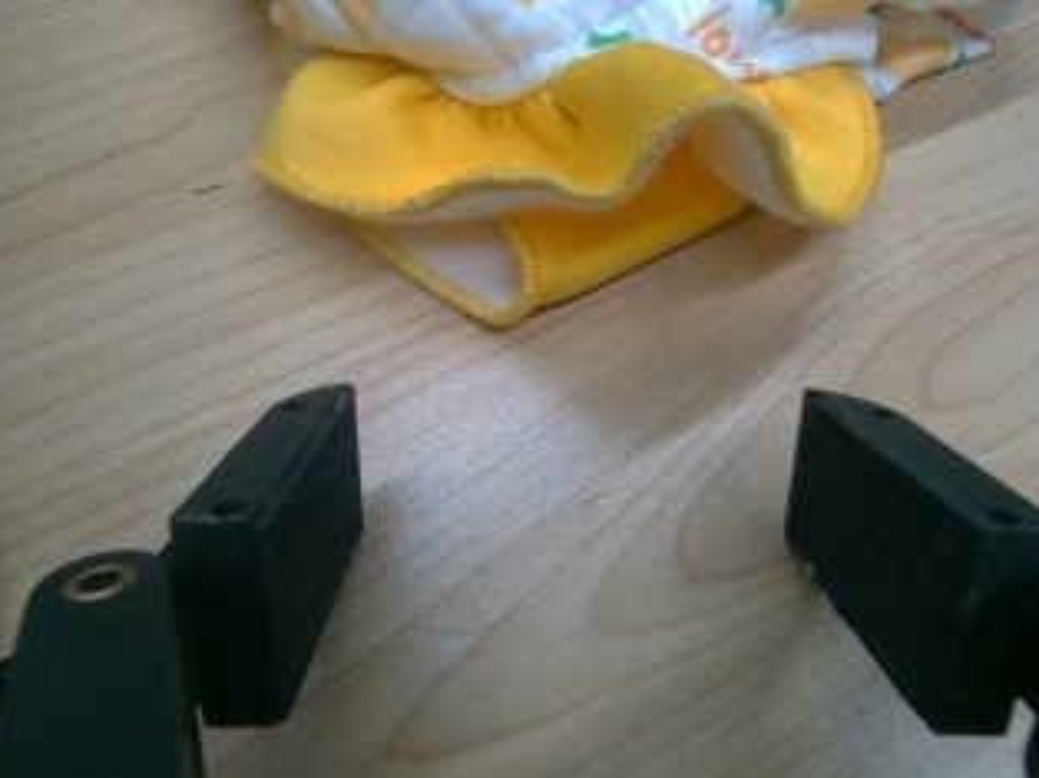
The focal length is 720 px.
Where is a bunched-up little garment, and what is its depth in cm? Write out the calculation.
Location: (534, 137)
Endpoints: (256, 162), (878, 162)
Span in the image = 878 − 256 = 622 px
True span ≈ 11.0 cm
Distance = focal length × true span ÷ span in the image = 720 × 11.0 ÷ 622 = 12.7 cm
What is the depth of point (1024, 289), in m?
0.128
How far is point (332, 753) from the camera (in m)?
0.091
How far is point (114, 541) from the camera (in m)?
0.105
